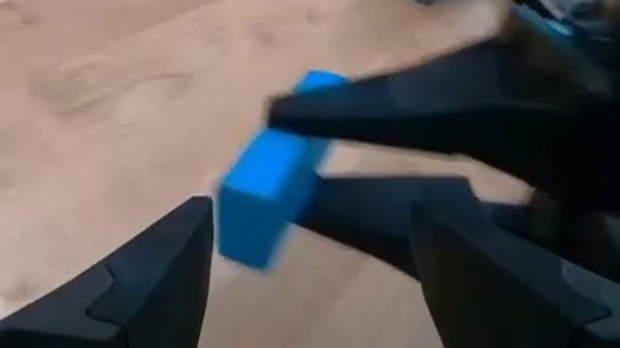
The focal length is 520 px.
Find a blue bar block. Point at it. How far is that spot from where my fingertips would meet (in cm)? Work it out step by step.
Where the fingertips would meet: pixel (307, 225), depth ≈ 11.0 cm
Blue bar block: pixel (264, 193), depth ≈ 11.8 cm
Ahead = object depth - fingertip depth = 11.8 - 11.0 = 0.8 cm
Right of the fingertips ≈ -0.9 cm
Down from the fingertips ≈ -0.6 cm
Straight-line distance = sqrt(ahead^2 + right^2 + down^2) = sqrt(0.8^2 + (-0.9)^2 + (-0.6)^2) = 1.3 cm
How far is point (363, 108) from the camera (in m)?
0.137
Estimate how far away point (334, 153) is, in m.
0.335
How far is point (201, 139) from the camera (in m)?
0.288
